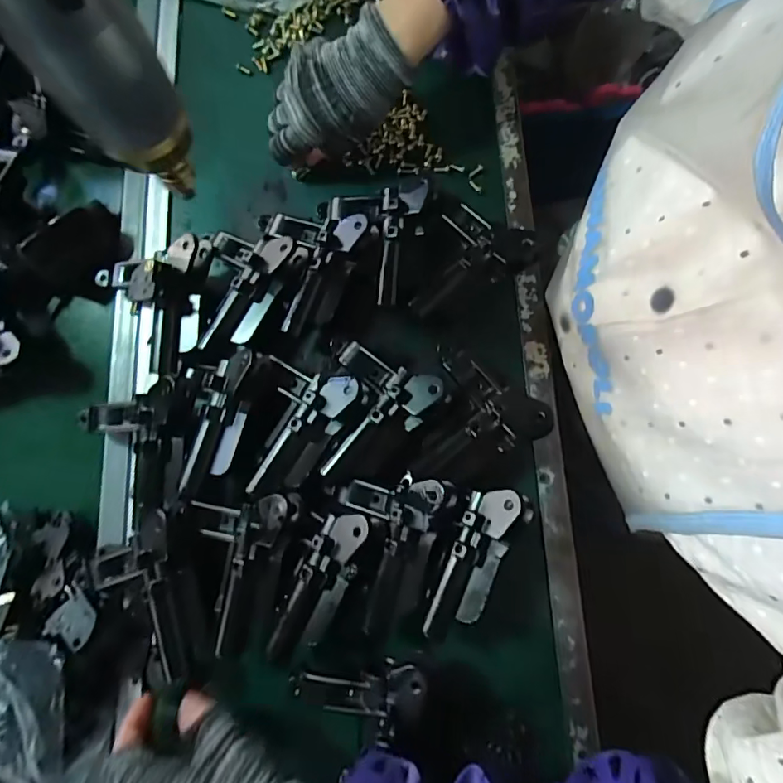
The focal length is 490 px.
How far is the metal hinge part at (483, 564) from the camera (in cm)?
29.1
